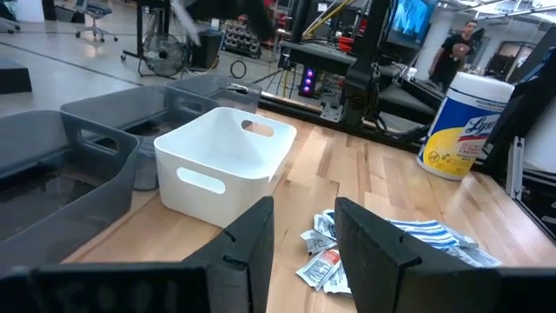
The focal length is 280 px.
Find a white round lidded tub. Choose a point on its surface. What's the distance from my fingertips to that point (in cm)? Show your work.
Where the fingertips would meet: pixel (306, 208), depth ~ 11.0 cm
White round lidded tub: pixel (460, 122), depth ~ 54.7 cm
Forward = object depth - fingertip depth = 54.7 - 11.0 = 43.7 cm
Right of the fingertips ~ 34.2 cm
Down from the fingertips ~ -9.1 cm
Total distance = sqrt(forward**2 + right**2 + down**2) = sqrt(43.7**2 + 34.2**2 + (-9.1)**2) = 56.2 cm
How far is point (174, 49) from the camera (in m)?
3.35
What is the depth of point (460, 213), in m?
0.48
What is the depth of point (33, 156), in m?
0.32
